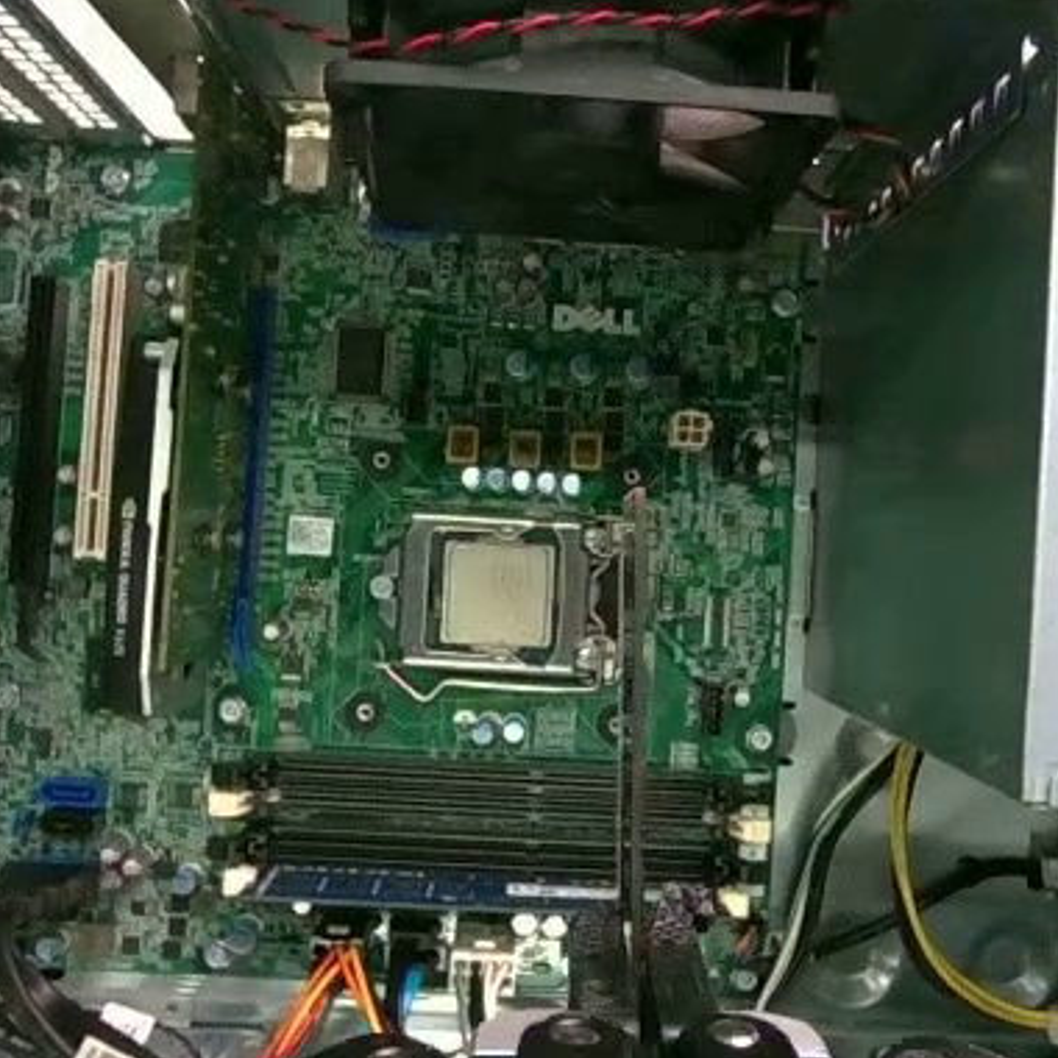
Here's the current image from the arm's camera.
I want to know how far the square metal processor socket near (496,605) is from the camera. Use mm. approx. 326 millimeters
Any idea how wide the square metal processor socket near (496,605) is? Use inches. approx. 1.3 inches
